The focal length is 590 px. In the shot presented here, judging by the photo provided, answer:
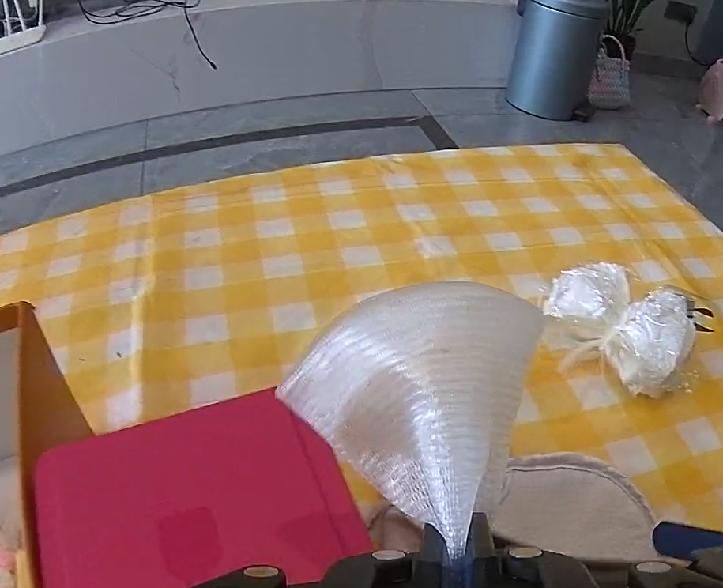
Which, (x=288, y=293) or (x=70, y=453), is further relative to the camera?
(x=288, y=293)

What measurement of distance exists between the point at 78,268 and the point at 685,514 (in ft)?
1.55

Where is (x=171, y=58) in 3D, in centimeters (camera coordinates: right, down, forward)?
(-51.8, -63.3, 142.4)

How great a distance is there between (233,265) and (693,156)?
1606 mm

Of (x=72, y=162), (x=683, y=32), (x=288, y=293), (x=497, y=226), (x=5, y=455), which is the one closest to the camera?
(x=5, y=455)

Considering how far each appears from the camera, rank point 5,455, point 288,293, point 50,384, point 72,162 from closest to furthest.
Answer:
point 50,384, point 5,455, point 288,293, point 72,162

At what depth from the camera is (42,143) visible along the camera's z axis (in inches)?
56.76

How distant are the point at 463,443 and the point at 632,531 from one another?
0.707ft

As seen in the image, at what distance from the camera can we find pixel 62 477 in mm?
185

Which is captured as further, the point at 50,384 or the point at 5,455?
the point at 5,455

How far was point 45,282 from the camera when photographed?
0.43 meters

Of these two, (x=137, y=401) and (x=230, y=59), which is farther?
(x=230, y=59)

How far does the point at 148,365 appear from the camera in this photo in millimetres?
366

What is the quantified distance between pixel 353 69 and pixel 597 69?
0.73m

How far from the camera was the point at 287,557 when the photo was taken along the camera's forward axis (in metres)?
0.17

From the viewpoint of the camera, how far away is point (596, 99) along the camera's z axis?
1.67 metres

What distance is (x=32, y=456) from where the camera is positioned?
202mm

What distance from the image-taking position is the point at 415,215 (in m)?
0.50

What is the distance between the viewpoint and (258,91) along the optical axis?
5.128ft

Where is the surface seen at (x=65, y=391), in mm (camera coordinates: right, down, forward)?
(-162, 46, 287)

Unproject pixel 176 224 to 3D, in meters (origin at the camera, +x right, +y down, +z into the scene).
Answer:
(-0.157, -0.062, 0.483)

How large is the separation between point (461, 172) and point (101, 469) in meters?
0.45

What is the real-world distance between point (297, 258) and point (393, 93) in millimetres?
1333
